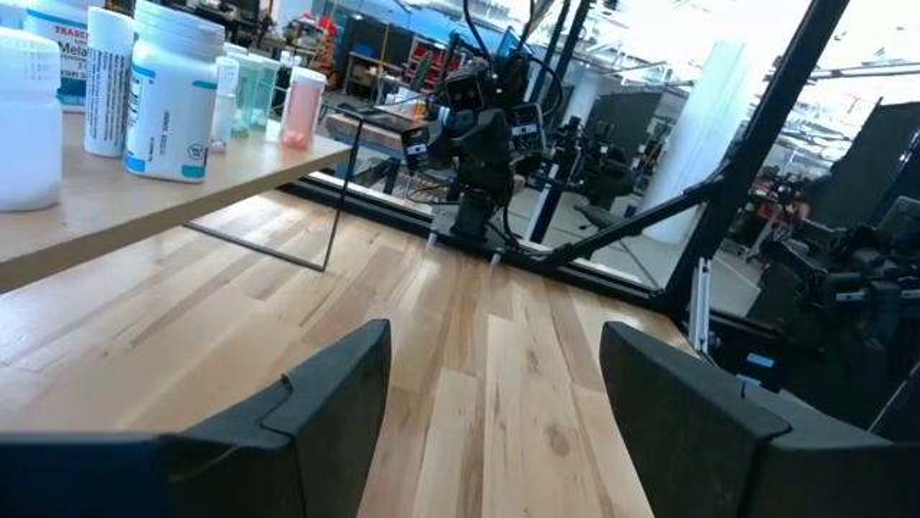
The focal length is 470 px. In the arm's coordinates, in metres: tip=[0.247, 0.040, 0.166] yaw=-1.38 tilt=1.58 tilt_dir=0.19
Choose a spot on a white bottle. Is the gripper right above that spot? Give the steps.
White bottle: at (30, 55)
Where the gripper would land: below the image
Gap right in the image ≈ -0.173 m
Gap up in the image ≈ 0.077 m
Image right, in the arm's axes = (cos(yaw), sin(yaw)) = (cos(-1.38), sin(-1.38)) = (0.190, -0.982)
Image up, in the arm's axes = (-sin(yaw), cos(yaw)) = (0.982, 0.190)
Move = gap right × image right + gap up × image up = -0.173 × (0.190, -0.982) + 0.077 × (0.982, 0.190) = (0.043, 0.185) m
Goal = tip + move = (0.247, 0.040) + (0.043, 0.185) = (0.290, 0.225) m
Distance to move = √(0.043² + 0.185²) = 0.190 m
Lined up (within 0.02 m)? 0.190 ≥ 0.02, so no
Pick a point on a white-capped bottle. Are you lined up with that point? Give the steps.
White-capped bottle: at (109, 43)
Where the gripper would land: below the image
Gap right in the image ≈ -0.202 m
Gap up in the image ≈ 0.155 m
Image right, in the arm's axes = (cos(yaw), sin(yaw)) = (cos(-1.38), sin(-1.38)) = (0.190, -0.982)
Image up, in the arm's axes = (-sin(yaw), cos(yaw)) = (0.982, 0.190)
Move = gap right × image right + gap up × image up = -0.202 × (0.190, -0.982) + 0.155 × (0.982, 0.190) = (0.114, 0.228) m
Goal = tip + move = (0.247, 0.040) + (0.114, 0.228) = (0.361, 0.268) m
Distance to move = √(0.114² + 0.228²) = 0.255 m
Lined up (within 0.02 m)? 0.255 ≥ 0.02, so no
